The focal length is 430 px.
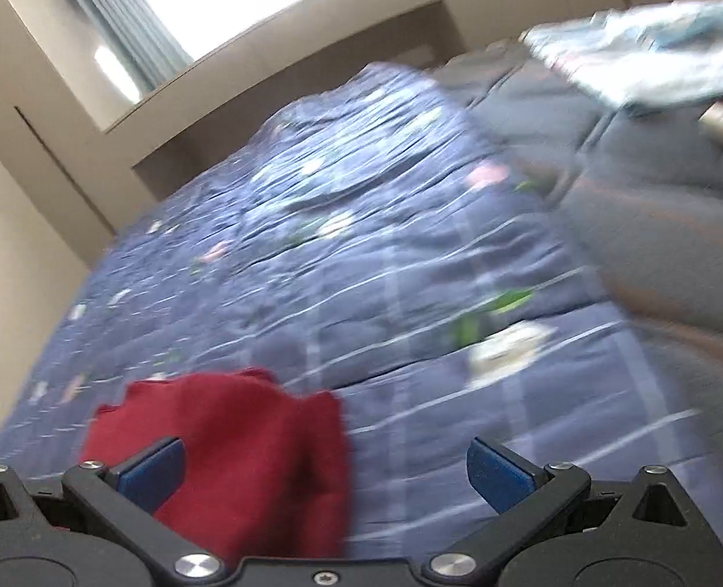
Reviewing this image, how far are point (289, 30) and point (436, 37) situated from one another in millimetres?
551

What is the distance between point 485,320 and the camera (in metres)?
0.270

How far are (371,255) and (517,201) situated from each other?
135 millimetres

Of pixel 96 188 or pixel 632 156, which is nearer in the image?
pixel 632 156

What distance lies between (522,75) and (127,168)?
1543 mm

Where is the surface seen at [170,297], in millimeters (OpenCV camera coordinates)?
(-276, 3, 593)

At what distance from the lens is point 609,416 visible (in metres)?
0.177

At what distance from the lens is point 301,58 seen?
1.403 m

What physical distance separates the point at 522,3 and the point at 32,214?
2250 mm

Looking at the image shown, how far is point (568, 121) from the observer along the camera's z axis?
1.652ft

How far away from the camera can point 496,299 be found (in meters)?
0.278

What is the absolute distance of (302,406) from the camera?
247 millimetres

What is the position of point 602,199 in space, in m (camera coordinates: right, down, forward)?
(0.227, -0.092, 0.360)

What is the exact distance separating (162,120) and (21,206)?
0.830m

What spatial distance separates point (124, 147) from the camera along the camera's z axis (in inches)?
60.21

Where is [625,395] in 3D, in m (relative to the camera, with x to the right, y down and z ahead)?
(0.128, 0.046, 0.178)

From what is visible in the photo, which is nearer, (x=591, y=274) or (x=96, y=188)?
(x=591, y=274)

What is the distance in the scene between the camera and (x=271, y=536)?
0.183 metres

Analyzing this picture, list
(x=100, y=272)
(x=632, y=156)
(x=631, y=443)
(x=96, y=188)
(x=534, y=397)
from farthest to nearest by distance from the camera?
(x=96, y=188) → (x=100, y=272) → (x=632, y=156) → (x=534, y=397) → (x=631, y=443)

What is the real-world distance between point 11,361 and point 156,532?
70.90 inches

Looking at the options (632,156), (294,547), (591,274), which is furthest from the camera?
(632,156)

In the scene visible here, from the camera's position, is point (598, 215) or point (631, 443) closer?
point (631, 443)

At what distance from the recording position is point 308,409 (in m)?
0.245
